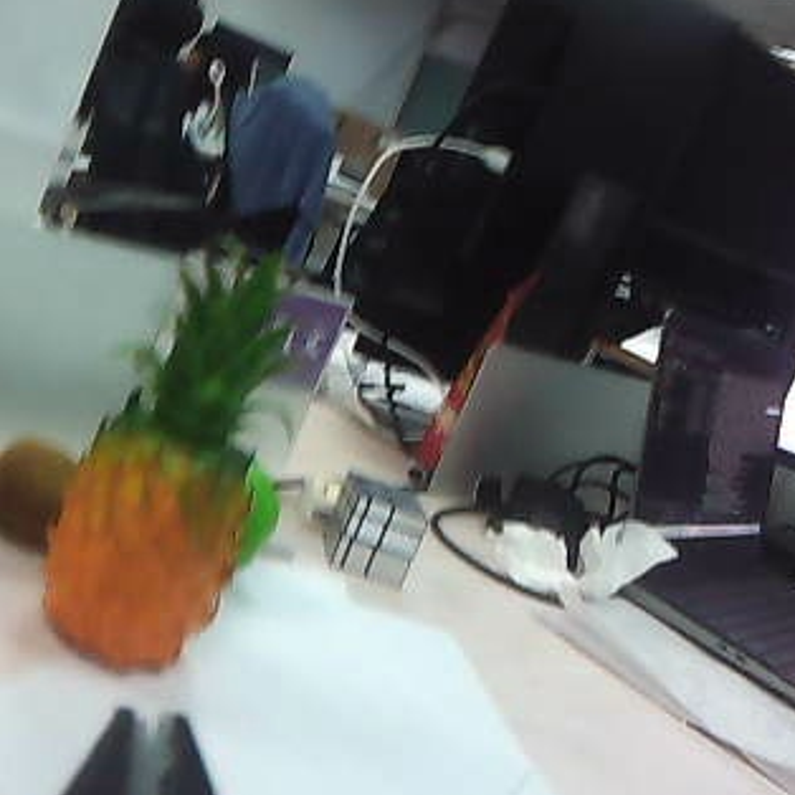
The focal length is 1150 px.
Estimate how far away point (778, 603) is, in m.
1.175
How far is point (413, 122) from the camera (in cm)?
610.6
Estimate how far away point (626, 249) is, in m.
1.383
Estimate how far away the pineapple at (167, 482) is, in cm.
59.7
